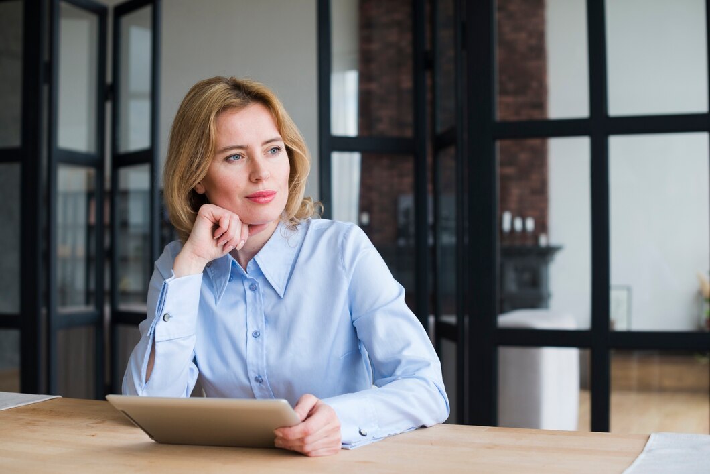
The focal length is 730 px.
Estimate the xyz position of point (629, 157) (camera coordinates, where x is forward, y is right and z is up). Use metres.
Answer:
(2.52, 0.95, 0.27)

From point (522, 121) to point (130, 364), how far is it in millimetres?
1699

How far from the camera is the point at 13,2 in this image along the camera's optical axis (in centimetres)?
371

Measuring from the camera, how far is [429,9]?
10.4ft

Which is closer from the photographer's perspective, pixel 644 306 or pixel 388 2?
pixel 644 306

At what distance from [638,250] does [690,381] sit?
1.59ft

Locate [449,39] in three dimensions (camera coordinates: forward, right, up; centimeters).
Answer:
(301, 39, 82)

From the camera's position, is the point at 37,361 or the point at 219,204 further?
the point at 37,361

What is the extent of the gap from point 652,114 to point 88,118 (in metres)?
2.81

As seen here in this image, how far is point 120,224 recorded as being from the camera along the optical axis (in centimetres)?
394

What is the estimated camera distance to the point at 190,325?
1450 mm

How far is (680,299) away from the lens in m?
2.50

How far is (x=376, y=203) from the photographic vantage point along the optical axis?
318 cm

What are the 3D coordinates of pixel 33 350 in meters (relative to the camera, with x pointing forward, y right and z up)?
(3.66, -1.62, -0.57)

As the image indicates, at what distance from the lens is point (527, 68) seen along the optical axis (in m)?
2.74

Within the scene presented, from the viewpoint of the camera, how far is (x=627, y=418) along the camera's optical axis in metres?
2.60

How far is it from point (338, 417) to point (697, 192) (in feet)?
6.09

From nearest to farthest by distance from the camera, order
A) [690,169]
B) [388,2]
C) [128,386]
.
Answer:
[128,386], [690,169], [388,2]

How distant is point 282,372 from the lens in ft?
4.82

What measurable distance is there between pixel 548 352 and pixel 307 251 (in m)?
1.45

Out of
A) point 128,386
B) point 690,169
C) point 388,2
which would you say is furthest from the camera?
point 388,2

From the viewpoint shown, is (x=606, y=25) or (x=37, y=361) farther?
(x=37, y=361)

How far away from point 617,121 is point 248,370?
1.70 metres
